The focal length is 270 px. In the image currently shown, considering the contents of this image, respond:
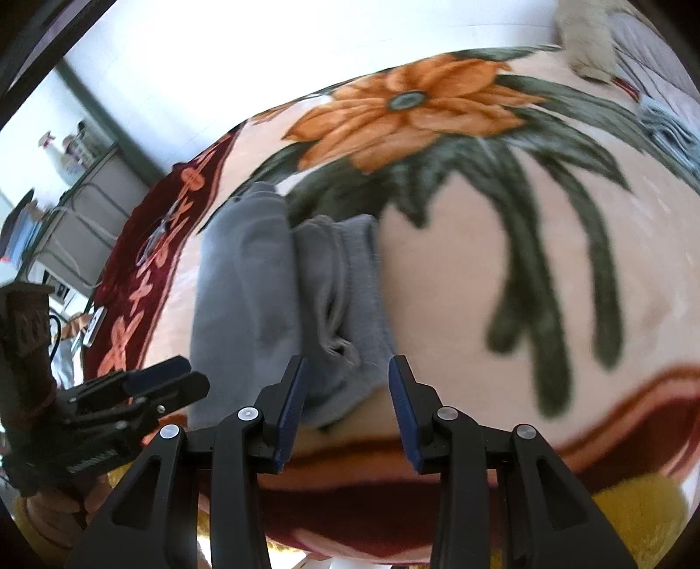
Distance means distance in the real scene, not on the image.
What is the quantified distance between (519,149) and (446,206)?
12.2 cm

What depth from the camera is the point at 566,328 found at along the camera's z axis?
0.136 meters

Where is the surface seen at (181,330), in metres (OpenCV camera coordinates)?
(-0.208, 0.044, 0.285)

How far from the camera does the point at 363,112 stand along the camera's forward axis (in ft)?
1.388

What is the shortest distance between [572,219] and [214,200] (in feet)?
1.889

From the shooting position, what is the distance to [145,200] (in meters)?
0.631

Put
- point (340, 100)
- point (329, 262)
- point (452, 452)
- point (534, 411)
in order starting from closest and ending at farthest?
point (452, 452)
point (534, 411)
point (329, 262)
point (340, 100)

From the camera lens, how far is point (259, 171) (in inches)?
18.19

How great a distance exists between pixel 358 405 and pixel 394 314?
0.068 m

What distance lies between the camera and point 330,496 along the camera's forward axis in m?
0.155

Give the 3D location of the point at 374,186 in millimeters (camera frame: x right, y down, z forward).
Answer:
(25, -111, 260)

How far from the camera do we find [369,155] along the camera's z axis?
310 millimetres

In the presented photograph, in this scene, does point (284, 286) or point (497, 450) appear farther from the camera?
point (284, 286)

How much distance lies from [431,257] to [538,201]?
107 millimetres

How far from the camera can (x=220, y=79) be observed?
55.1cm

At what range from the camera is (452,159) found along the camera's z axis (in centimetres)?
23.9

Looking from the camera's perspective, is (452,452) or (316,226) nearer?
(452,452)

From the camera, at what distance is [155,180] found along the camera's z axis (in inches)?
31.32

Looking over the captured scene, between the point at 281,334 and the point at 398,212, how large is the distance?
5.55 inches

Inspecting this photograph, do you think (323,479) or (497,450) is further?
(323,479)

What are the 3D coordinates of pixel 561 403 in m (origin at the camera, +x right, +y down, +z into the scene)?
(0.134, 0.068, 0.121)

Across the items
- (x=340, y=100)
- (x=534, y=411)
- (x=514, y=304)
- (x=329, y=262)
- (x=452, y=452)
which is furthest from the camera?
(x=340, y=100)

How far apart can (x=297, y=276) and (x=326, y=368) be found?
0.071 m
